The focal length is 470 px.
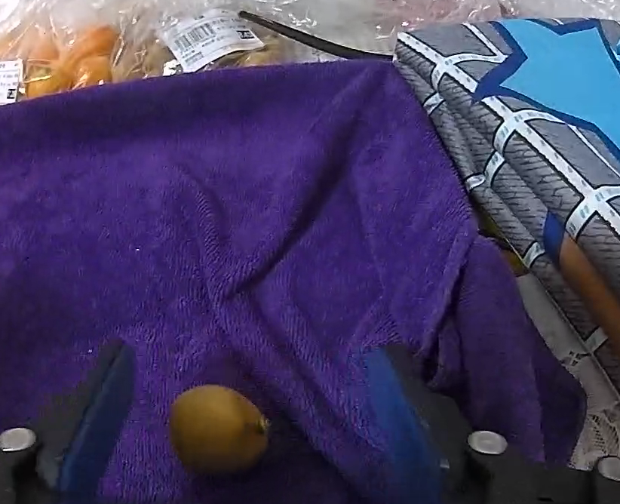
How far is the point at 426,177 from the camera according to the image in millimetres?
165

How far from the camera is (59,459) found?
0.212ft

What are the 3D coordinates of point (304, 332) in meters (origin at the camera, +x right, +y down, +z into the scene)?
(-0.002, 0.027, 0.153)

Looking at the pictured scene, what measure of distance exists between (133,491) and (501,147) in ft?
0.562

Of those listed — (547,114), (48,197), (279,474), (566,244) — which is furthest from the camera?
(48,197)

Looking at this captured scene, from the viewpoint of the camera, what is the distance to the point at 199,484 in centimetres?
12.1

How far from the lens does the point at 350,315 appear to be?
0.158 meters

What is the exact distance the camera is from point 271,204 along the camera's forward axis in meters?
0.189

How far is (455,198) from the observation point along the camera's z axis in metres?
0.152

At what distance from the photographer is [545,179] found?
0.475 ft

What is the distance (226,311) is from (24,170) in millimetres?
156

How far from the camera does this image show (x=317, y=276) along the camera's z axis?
169mm

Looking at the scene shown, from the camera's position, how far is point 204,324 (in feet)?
0.519

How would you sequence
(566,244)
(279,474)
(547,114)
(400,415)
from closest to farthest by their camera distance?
1. (400,415)
2. (279,474)
3. (566,244)
4. (547,114)

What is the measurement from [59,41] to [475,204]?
283 millimetres

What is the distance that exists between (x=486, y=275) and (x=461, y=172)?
0.077 m

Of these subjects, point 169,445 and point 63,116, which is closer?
point 169,445

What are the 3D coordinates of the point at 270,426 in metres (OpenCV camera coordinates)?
(-0.011, 0.053, 0.134)

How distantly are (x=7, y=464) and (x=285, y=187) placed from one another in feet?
0.495

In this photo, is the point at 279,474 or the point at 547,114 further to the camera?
the point at 547,114

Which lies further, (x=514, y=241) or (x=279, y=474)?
(x=514, y=241)

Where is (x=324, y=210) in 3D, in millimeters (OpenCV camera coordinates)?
(6, -17, 187)

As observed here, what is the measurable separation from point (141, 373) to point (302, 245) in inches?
2.99
